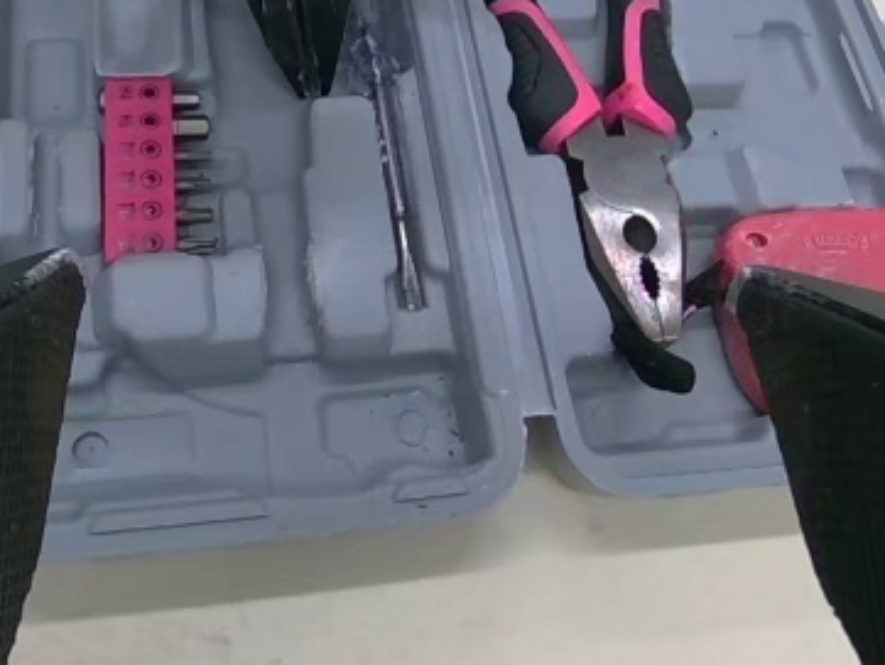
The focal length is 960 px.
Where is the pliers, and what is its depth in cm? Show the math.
Location: (616, 138)
Opposite edges: (522, 132), (686, 90)
Span in the image = sqrt((686 - 522)^2 + (132 - 90)^2) = 169 px
Actual span: about 4.6 cm
Depth = focal length * actual span / span in the image = 960 * 4.6 / 169 = 26.1 cm
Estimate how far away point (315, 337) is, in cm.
21.9
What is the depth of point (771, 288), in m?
0.10
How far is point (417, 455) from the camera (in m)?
0.21
